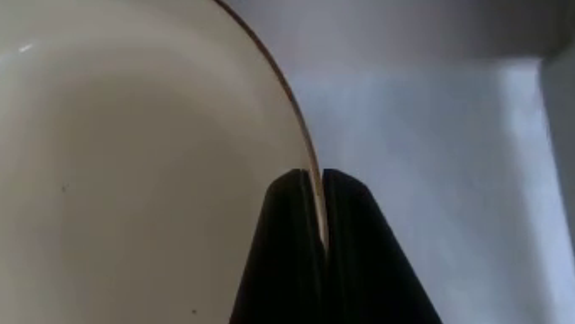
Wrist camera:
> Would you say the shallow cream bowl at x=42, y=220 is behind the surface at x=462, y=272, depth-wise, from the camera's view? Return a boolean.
false
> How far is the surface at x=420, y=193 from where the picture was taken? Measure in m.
Roughly 0.63 meters.
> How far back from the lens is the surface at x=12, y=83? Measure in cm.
The depth is 16 centimeters.
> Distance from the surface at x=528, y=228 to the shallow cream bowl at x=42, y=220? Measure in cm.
That's roughly 56 centimeters.
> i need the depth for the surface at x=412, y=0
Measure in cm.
I'd say 51 centimeters.
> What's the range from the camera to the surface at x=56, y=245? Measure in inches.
It's 6 inches away.
